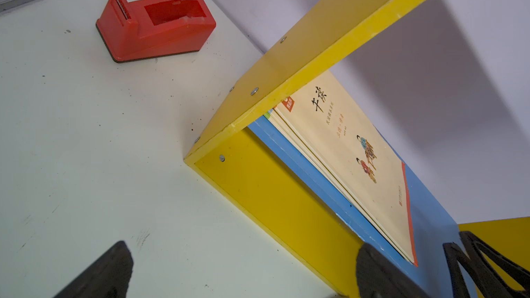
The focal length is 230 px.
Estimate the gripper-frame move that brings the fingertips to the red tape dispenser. 11.1 cm left, 5.2 cm up, 27.2 cm forward
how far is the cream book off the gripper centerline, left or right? 9.5 cm right
